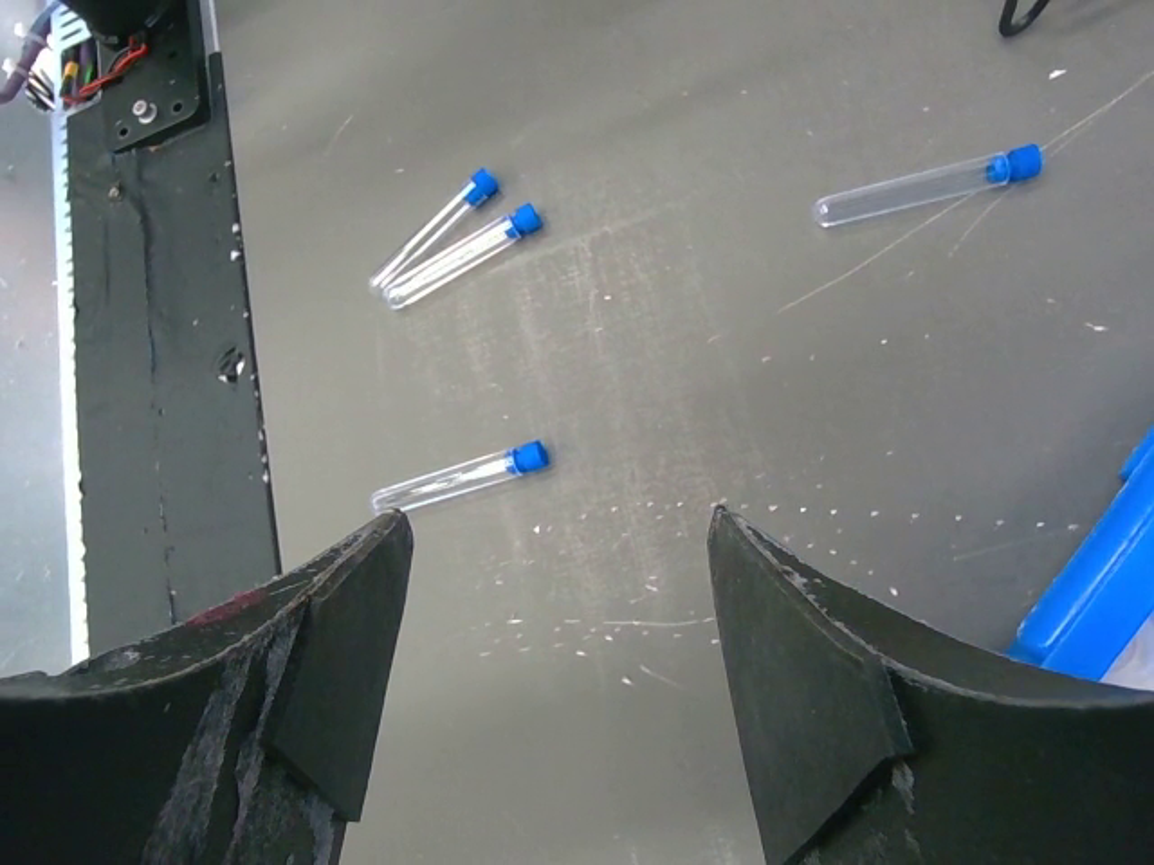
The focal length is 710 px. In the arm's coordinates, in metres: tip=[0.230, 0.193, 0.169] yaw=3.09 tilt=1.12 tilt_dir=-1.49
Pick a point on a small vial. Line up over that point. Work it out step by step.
Small vial: pixel (502, 233)
Spot straight below the gripper: (655, 569)
Offset right in the image ≈ -0.070 m
Offset up in the image ≈ 0.162 m
Image right, in the arm's axes = (cos(yaw), sin(yaw)) = (cos(3.09), sin(3.09)) = (-0.999, 0.052)
Image up, in the arm's axes = (-sin(yaw), cos(yaw)) = (-0.052, -0.999)
Move = offset right · image right + offset up · image up = -0.070 · (-0.999, 0.052) + 0.162 · (-0.052, -0.999) = (0.062, -0.165) m
New position = tip + move = (0.230, 0.193) + (0.062, -0.165) = (0.292, 0.028) m
Distance to move = √(0.062² + (-0.165)²) = 0.176 m
Lined up before the move (within 0.02 m)? 0.176 ≥ 0.02, so no
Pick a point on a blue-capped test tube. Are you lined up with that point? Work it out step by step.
Blue-capped test tube: pixel (1012, 166)
Spot straight below the gripper: (655, 569)
Offset right in the image ≈ 0.151 m
Offset up in the image ≈ 0.159 m
Image right, in the arm's axes = (cos(yaw), sin(yaw)) = (cos(3.09), sin(3.09)) = (-0.999, 0.052)
Image up, in the arm's axes = (-sin(yaw), cos(yaw)) = (-0.052, -0.999)
Move = offset right · image right + offset up · image up = 0.151 · (-0.999, 0.052) + 0.159 · (-0.052, -0.999) = (-0.159, -0.151) m
New position = tip + move = (0.230, 0.193) + (-0.159, -0.151) = (0.071, 0.042) m
Distance to move = √((-0.159)² + (-0.151)²) = 0.219 m
Lined up (within 0.02 m)? 0.219 ≥ 0.02, so no
